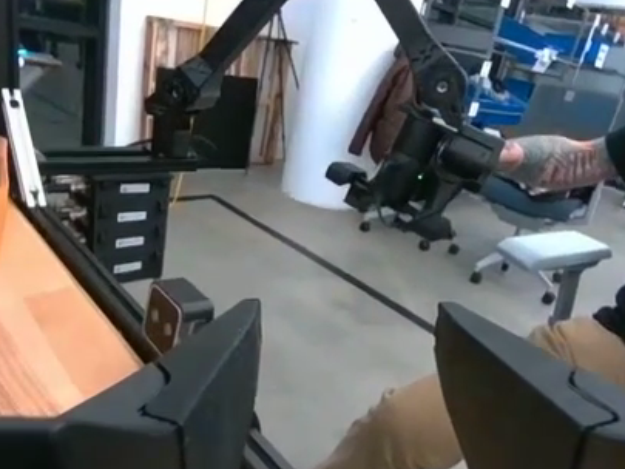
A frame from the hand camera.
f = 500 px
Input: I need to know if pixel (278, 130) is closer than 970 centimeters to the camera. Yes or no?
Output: Yes
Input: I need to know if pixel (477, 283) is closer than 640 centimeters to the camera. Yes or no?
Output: Yes
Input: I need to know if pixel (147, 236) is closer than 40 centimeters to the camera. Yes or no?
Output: No
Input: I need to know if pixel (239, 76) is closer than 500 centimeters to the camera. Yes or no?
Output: Yes
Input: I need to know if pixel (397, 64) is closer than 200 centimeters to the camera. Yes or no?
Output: No
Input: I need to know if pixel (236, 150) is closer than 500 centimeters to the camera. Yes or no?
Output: Yes
